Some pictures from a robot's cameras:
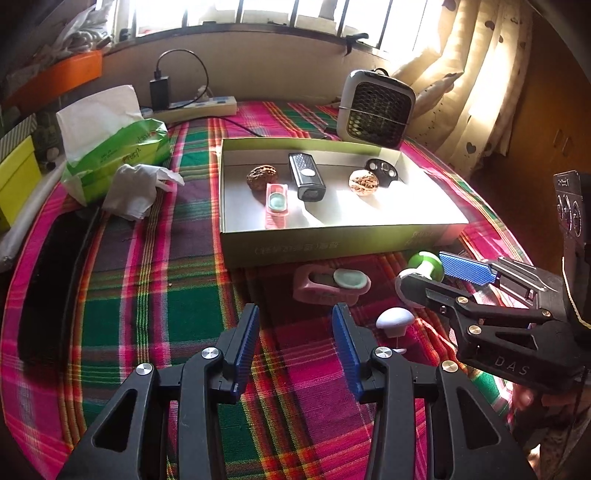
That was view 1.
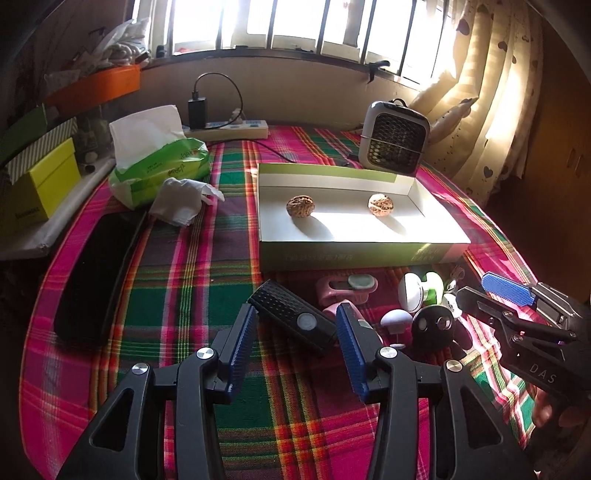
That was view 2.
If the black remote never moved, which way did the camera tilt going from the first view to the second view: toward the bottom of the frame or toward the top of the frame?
toward the top of the frame
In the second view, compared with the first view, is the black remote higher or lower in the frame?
lower
